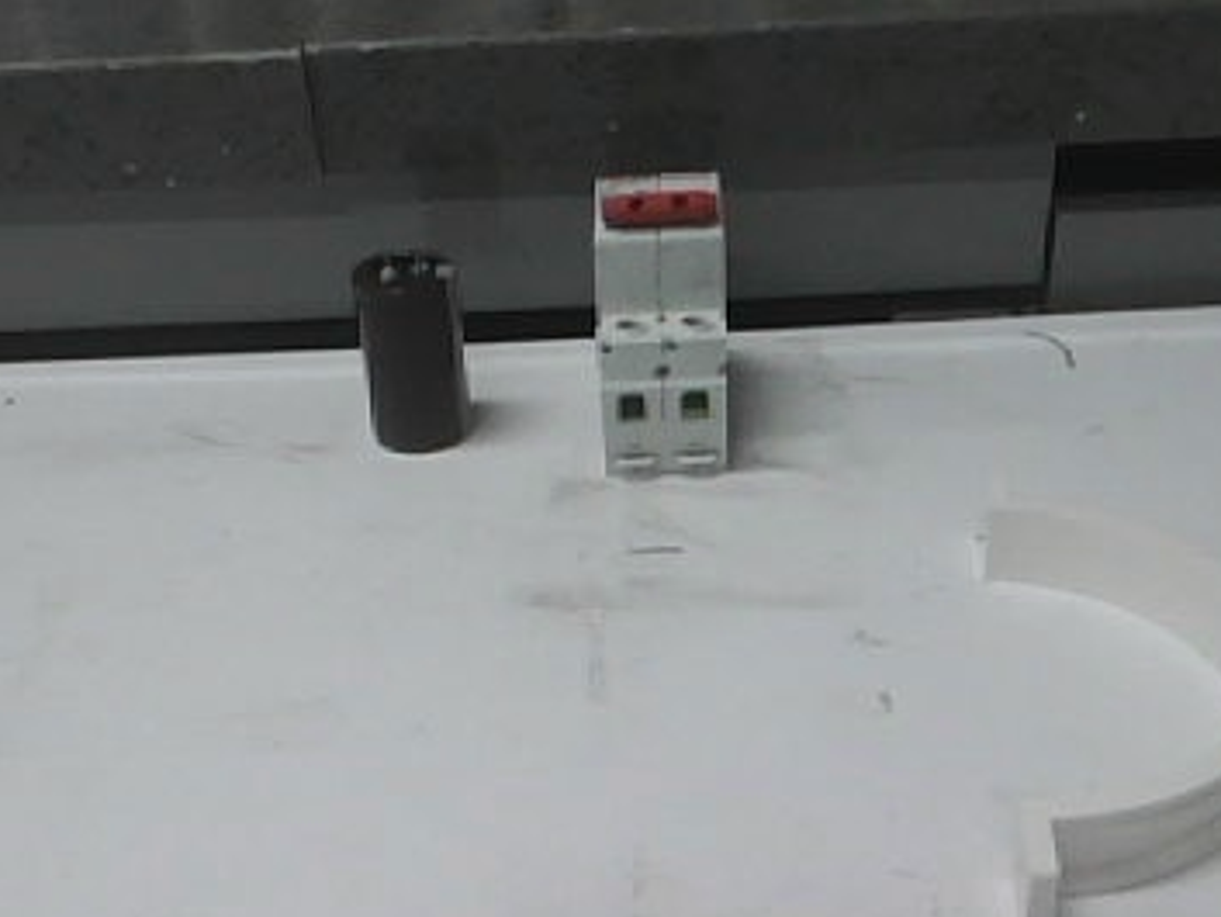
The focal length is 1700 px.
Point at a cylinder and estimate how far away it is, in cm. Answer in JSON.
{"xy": [402, 288], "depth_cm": 47.7}
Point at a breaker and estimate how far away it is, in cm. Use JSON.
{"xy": [662, 254], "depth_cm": 45.9}
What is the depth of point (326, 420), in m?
0.525
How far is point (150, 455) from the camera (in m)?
0.516
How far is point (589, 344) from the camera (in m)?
0.559
